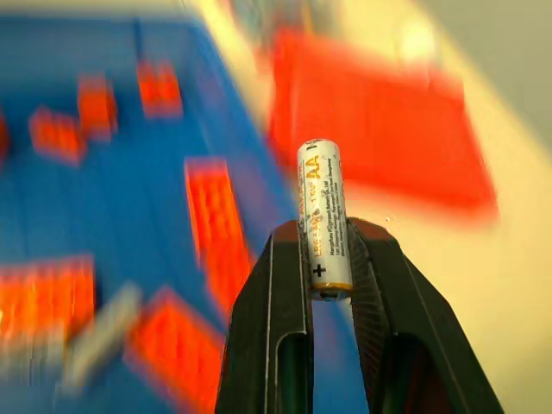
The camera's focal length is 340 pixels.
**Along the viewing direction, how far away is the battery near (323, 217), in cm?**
9

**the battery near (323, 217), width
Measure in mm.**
13

